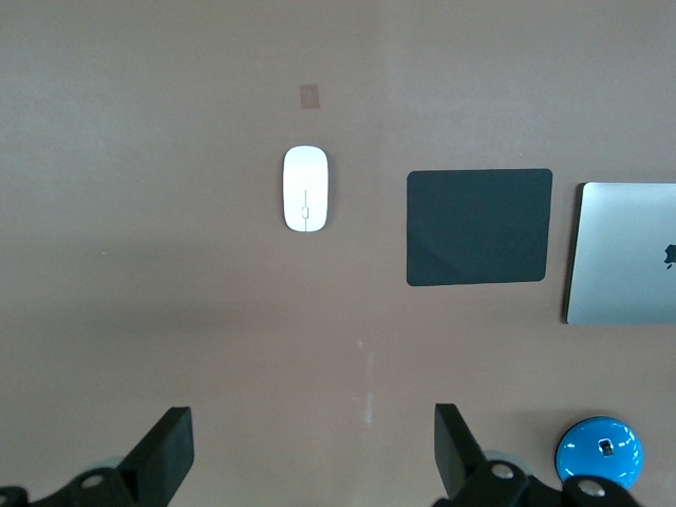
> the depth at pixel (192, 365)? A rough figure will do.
Its depth is about 60 cm.
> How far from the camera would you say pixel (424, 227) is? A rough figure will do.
Its depth is about 58 cm.
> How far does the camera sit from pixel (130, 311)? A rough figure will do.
58 cm, roughly.
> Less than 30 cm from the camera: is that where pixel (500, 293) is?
No
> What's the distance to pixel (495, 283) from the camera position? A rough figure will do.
It's 61 cm away.
